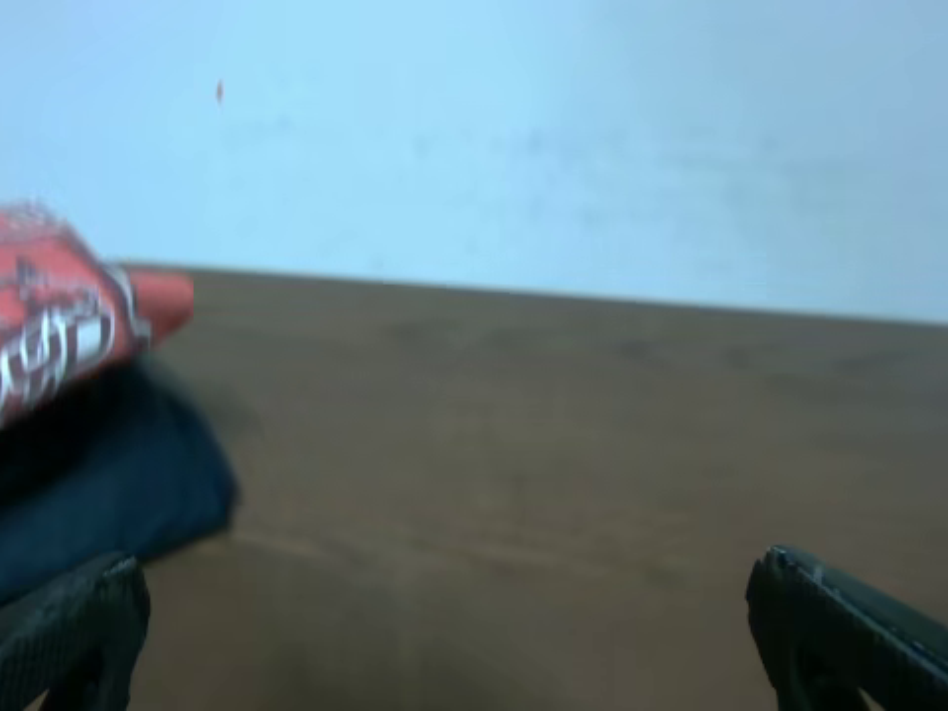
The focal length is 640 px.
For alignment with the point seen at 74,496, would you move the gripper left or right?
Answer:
Left.
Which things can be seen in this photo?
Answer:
A red item with white printing, a dark navy item, a brown surface, a pale wall and two dark gripper fingers.
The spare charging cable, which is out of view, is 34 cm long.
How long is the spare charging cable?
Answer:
The spare charging cable is 34 cm long.
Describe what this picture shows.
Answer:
A blurry gripper-camera view shows a brown surface against a pale wall, with a red printed item and a dark navy item at the left and dark gripper fingers in the lower corners.
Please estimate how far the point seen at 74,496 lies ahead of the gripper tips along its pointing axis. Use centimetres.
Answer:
Roughly 15.7 centimeters.
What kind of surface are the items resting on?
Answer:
A brown, wood-like surface
